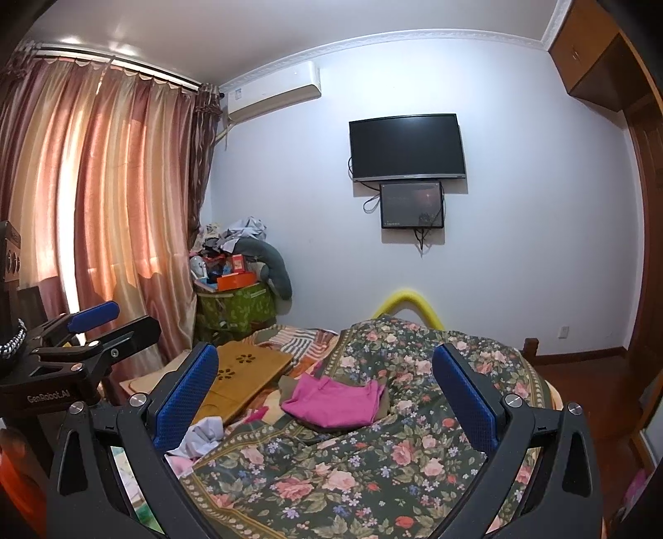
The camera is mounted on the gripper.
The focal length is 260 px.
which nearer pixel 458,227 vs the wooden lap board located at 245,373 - the wooden lap board located at 245,373
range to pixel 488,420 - 0.07m
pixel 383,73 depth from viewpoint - 1.39m
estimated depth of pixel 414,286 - 1.61m
